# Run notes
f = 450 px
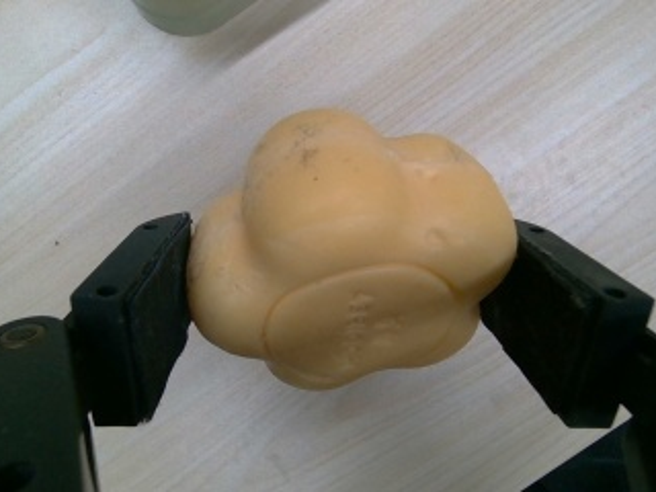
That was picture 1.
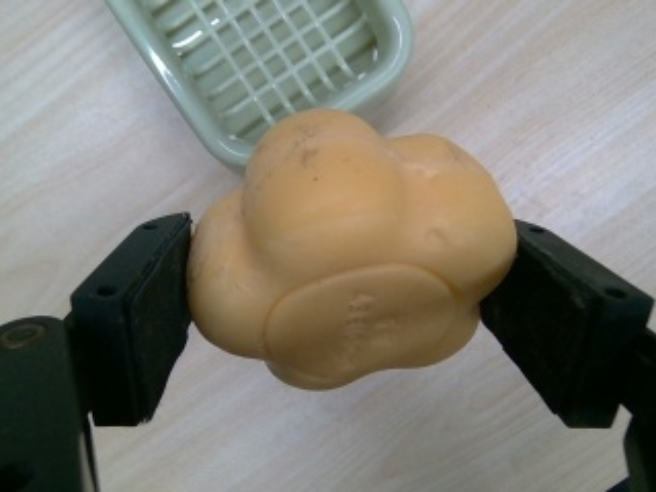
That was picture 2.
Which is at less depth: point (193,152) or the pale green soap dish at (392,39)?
The pale green soap dish at (392,39)
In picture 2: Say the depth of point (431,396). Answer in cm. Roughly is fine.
~20 cm
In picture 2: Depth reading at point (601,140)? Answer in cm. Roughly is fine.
~20 cm
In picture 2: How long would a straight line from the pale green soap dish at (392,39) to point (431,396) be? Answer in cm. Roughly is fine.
~15 cm
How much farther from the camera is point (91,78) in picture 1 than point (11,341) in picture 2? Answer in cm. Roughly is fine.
8 cm
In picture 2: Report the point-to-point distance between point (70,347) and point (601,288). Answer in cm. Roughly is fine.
~8 cm
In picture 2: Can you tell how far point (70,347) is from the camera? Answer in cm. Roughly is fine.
~7 cm
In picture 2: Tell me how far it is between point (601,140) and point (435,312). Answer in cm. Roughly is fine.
~16 cm
